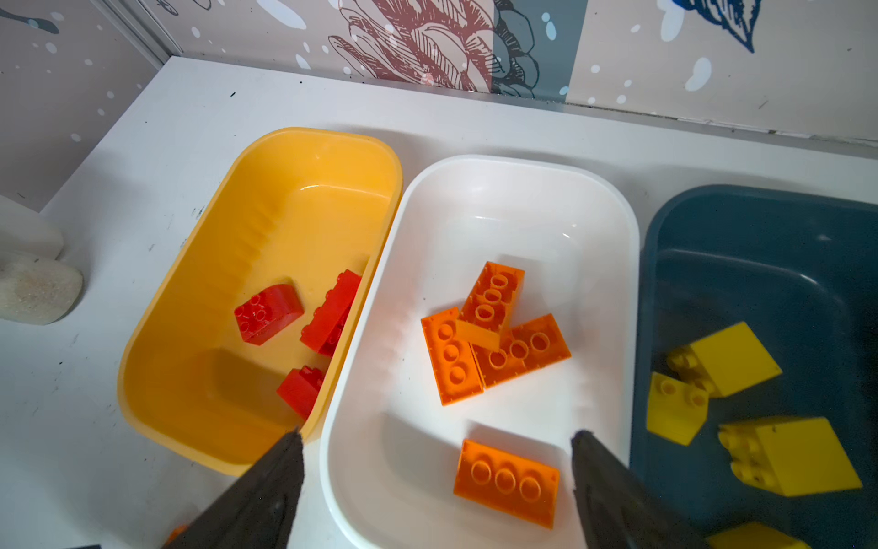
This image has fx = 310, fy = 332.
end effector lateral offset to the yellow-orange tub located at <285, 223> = Left: 0.16 m
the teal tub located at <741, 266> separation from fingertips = 0.28 m
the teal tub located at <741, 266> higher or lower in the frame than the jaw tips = Higher
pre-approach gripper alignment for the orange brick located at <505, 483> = Right: 0.05 m; down: 0.12 m
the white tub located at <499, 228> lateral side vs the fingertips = Right
